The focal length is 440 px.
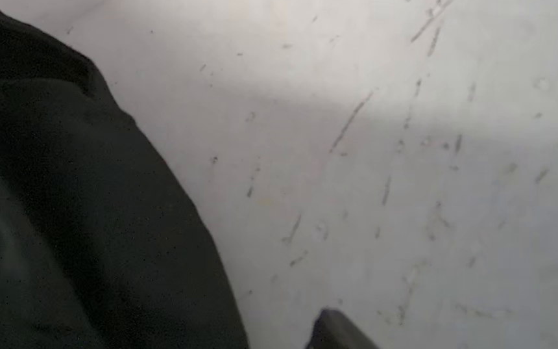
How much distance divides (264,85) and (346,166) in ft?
0.107

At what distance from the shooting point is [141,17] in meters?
0.151

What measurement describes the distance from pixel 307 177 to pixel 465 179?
0.038m

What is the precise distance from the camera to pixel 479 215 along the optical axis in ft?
0.444

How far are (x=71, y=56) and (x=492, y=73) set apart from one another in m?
0.128

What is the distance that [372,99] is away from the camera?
0.460ft

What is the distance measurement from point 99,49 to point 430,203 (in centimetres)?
11.6

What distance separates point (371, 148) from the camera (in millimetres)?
139

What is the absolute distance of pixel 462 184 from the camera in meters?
0.136

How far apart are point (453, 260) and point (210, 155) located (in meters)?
0.068

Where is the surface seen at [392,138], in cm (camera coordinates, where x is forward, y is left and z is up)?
(13.9, -2.9, 1.0)

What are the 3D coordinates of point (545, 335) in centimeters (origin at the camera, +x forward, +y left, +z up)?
(13.2, -5.6, -3.2)

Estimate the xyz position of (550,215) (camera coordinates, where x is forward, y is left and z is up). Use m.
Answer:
(0.134, -0.061, -0.007)

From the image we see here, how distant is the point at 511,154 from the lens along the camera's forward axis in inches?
5.35

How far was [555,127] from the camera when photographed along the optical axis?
0.444 feet

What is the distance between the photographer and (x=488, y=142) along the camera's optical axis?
0.448ft

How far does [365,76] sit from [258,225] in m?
0.052

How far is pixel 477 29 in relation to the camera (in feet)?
0.456
